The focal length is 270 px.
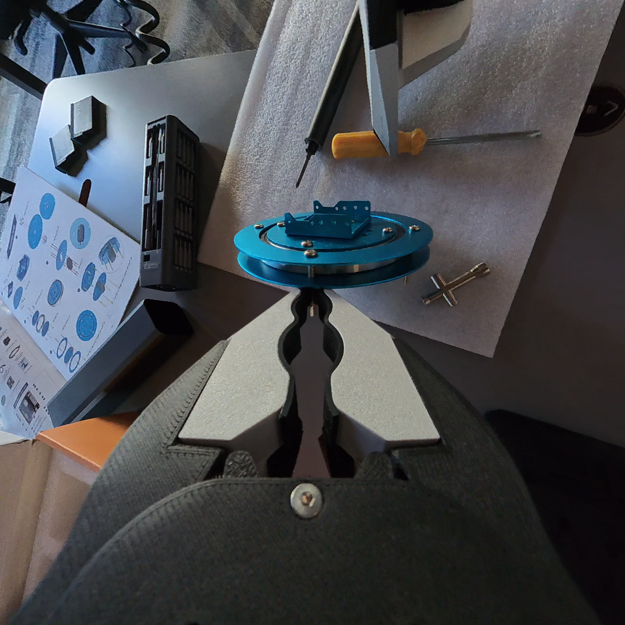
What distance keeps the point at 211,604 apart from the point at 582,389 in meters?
0.221

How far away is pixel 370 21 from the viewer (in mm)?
142

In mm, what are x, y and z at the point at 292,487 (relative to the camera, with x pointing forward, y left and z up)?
(52, 4, -34)

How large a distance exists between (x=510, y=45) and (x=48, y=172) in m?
0.581

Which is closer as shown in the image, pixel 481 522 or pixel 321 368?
pixel 481 522

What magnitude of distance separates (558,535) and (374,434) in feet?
0.580

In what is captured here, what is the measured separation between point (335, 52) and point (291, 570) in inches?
13.37

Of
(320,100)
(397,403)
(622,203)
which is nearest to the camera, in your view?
(397,403)

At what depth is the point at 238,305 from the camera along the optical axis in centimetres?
26.3

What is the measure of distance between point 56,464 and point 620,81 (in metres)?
0.500

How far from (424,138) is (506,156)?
0.059 metres

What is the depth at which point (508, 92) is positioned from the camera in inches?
7.47

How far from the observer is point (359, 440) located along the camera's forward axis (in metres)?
0.067

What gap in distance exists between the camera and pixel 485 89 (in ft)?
0.640

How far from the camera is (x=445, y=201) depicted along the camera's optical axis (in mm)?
200

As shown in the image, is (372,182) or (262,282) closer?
(372,182)

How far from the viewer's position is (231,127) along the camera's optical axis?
284mm

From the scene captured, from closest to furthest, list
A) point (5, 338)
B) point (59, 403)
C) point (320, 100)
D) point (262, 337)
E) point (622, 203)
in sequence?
point (262, 337) → point (622, 203) → point (320, 100) → point (59, 403) → point (5, 338)

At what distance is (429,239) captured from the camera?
5.58 inches

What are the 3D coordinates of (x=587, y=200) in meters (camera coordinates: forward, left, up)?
(0.171, -0.176, 0.072)

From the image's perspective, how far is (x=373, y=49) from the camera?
15.1 cm

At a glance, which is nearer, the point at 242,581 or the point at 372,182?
the point at 242,581

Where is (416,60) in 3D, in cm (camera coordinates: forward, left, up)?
(16.0, -6.2, 14.9)
